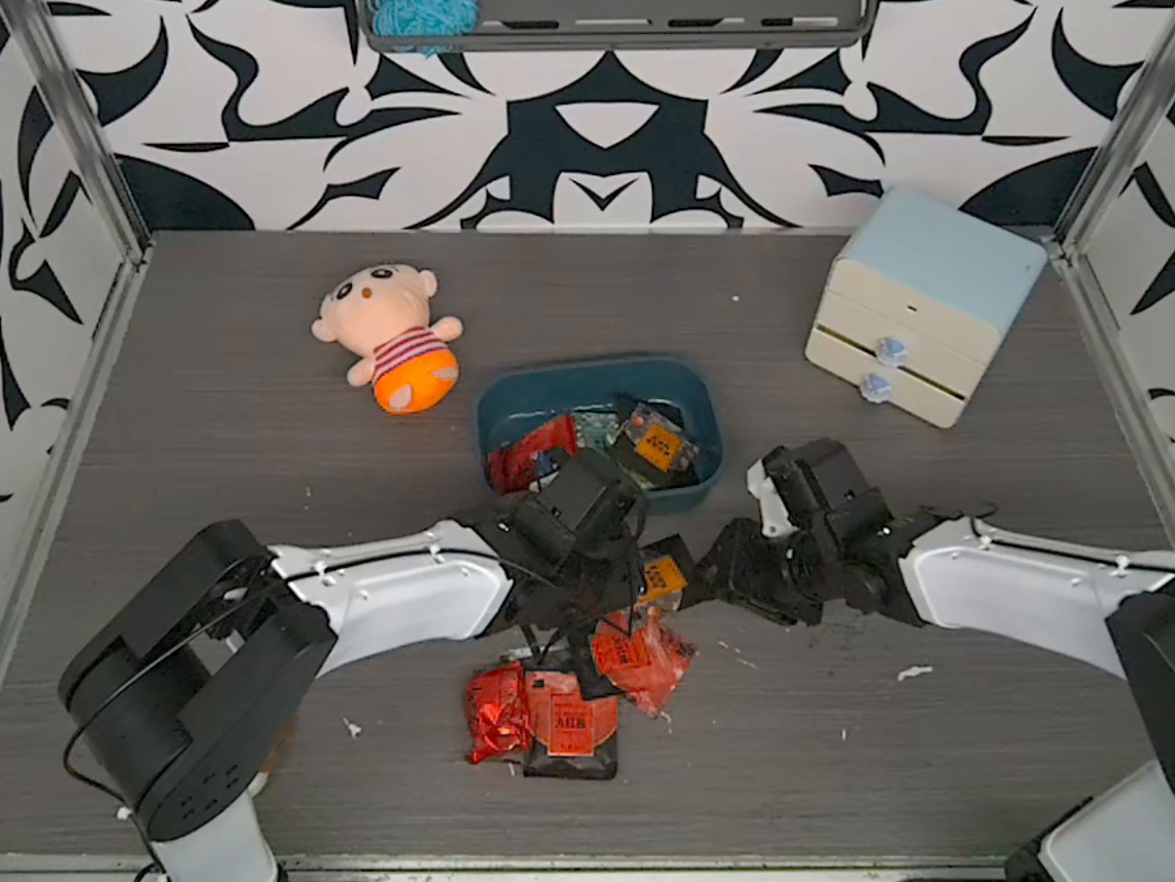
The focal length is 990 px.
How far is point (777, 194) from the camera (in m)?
1.230
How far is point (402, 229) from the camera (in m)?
1.252
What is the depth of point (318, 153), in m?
1.171
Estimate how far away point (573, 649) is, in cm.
87.8
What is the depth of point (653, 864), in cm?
80.6
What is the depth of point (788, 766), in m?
0.842
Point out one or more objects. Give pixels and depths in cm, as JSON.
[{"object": "red foil tea bag", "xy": [499, 724], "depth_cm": 82.3}, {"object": "cream blue mini drawer cabinet", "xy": [912, 313], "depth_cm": 97.3}, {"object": "plush baby doll toy", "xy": [381, 312], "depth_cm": 104.7}, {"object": "blue scrunchy sponge", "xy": [423, 9], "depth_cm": 92.0}]
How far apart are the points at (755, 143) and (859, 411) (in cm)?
33.6
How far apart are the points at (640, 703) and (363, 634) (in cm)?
41.8
